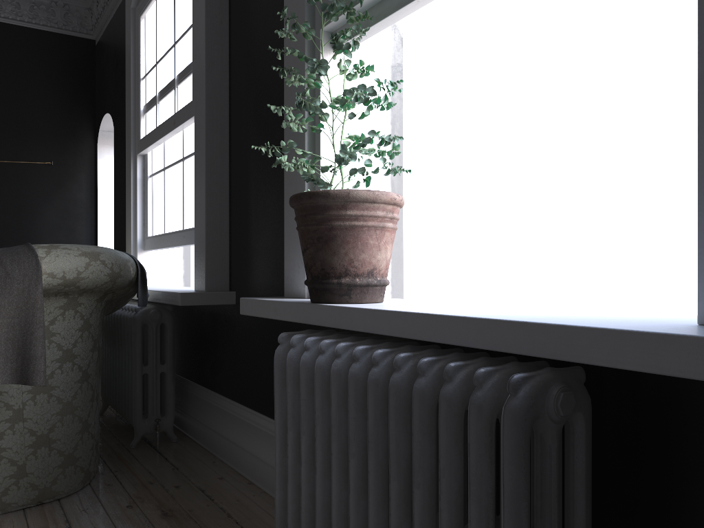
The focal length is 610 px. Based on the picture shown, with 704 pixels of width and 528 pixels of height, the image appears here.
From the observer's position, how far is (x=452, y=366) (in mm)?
1263

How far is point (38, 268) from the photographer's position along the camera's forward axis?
242 cm

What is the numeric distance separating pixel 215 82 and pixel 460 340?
95.6 inches

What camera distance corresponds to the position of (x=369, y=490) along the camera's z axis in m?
1.47

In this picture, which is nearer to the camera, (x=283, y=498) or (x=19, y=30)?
(x=283, y=498)

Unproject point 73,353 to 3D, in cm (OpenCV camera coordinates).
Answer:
(-126, 35, 276)

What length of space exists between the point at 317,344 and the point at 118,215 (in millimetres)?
4414

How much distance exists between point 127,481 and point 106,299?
89 cm

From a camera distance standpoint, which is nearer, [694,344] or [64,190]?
[694,344]

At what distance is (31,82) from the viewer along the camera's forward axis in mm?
6226

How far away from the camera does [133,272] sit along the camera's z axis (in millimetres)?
2922

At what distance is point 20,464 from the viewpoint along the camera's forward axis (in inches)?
102

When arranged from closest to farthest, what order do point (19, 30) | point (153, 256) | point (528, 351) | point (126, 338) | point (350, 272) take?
1. point (528, 351)
2. point (350, 272)
3. point (126, 338)
4. point (153, 256)
5. point (19, 30)

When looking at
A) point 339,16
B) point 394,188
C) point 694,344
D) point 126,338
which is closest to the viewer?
point 694,344

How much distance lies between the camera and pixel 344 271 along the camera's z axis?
1.85m

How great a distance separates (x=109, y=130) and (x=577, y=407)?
6315 mm

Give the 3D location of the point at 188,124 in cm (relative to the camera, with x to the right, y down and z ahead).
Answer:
(-98, -91, 365)

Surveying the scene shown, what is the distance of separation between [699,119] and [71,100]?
6.62 metres

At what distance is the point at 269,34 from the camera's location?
2.86 m

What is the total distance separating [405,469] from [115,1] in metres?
5.66

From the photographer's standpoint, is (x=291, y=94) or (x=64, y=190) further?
(x=64, y=190)

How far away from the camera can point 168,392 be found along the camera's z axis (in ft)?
11.8

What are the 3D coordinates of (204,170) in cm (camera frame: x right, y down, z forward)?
(-78, -56, 321)
